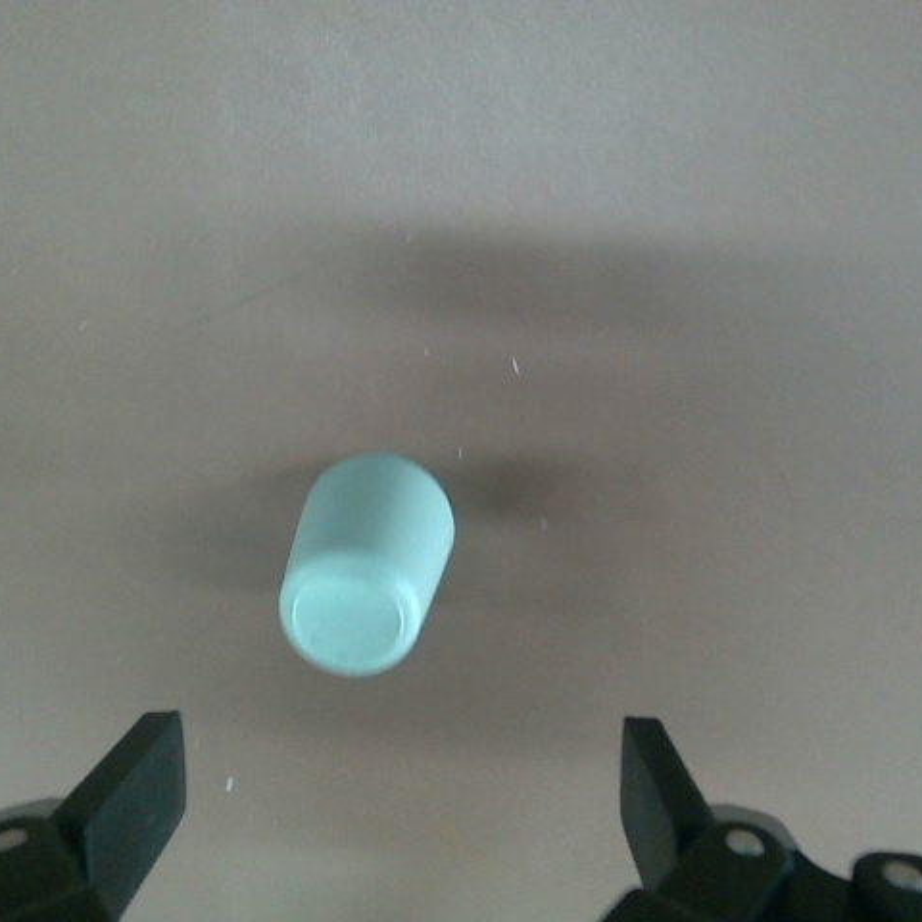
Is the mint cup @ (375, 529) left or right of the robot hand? Left, I think.
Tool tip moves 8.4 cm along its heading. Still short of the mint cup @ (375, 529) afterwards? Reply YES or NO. YES
